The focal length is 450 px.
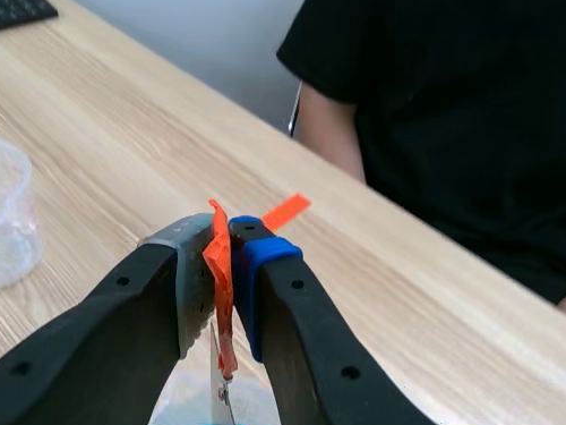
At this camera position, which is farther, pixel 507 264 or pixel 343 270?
pixel 507 264

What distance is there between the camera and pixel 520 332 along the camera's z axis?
0.372m

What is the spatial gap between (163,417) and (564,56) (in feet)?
1.728

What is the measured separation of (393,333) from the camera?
14.04 inches

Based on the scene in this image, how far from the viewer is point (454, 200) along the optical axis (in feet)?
1.916

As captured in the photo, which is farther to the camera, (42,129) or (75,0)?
(75,0)

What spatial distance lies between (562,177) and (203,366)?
0.495m

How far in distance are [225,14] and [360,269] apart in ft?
1.979

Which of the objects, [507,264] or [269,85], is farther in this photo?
[269,85]

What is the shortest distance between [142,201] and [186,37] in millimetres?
516

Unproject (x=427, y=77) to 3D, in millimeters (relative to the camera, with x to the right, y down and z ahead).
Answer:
(174, -163, 543)

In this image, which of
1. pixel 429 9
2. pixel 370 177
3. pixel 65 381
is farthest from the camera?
pixel 370 177

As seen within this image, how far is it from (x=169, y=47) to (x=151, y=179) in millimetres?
490

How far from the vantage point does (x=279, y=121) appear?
98.6 cm

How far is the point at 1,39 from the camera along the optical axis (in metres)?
0.588

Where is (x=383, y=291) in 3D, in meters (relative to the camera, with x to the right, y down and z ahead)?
(0.086, 0.068, 0.384)

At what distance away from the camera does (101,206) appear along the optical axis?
1.344 ft

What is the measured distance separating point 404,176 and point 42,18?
565 millimetres

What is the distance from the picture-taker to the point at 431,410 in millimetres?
317

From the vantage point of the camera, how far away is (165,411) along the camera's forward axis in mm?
292

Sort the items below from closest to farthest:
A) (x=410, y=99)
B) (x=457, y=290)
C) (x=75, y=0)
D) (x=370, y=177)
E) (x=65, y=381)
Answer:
(x=65, y=381) → (x=457, y=290) → (x=410, y=99) → (x=370, y=177) → (x=75, y=0)

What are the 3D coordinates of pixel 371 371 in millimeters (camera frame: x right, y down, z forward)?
(13, 24, 66)

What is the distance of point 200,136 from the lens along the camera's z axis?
49.8 centimetres
